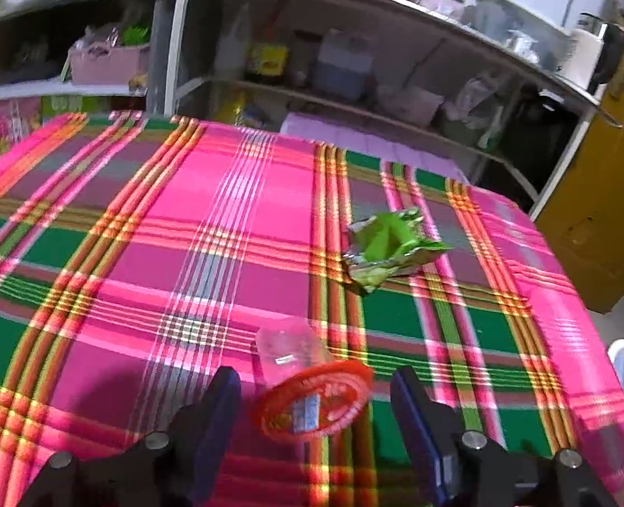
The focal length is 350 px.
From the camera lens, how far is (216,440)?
0.269 feet

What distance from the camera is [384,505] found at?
10.9 centimetres

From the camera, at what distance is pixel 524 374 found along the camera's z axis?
17.7cm

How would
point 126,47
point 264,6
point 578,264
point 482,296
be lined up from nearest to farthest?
point 482,296, point 126,47, point 264,6, point 578,264

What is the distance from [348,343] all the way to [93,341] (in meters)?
0.126

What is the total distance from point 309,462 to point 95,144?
31.5cm

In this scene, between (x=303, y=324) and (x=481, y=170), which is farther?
(x=481, y=170)

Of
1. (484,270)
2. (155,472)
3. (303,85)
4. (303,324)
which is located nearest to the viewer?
(155,472)

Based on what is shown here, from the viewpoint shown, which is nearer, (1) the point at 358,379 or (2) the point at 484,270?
(1) the point at 358,379

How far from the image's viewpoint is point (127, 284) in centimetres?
16.3

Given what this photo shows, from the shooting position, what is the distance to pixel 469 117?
3.092ft

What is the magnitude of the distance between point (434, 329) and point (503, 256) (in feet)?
0.453

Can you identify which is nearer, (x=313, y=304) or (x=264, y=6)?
(x=313, y=304)

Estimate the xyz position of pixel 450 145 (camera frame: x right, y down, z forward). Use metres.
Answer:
(0.463, -0.373, 1.056)

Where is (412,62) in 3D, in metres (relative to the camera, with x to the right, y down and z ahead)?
(0.333, -0.655, 1.007)

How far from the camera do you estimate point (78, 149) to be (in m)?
0.256

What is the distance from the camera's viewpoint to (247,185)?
0.260m

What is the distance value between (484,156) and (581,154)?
40.8cm

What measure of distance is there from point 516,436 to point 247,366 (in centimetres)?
14.7

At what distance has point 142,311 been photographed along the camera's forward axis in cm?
15.4

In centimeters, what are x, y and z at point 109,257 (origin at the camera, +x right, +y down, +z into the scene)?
(-11.7, 0.0, 17.4)

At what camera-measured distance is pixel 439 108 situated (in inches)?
38.73

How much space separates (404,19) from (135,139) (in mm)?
664
